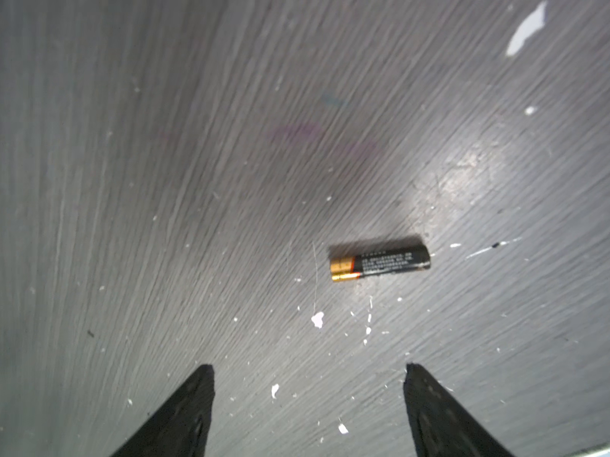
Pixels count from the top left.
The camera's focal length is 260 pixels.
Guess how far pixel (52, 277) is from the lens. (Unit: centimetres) 16.1
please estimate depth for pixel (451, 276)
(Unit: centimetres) 11.7
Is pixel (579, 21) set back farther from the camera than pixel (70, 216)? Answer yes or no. no
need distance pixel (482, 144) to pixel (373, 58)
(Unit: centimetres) 4.8
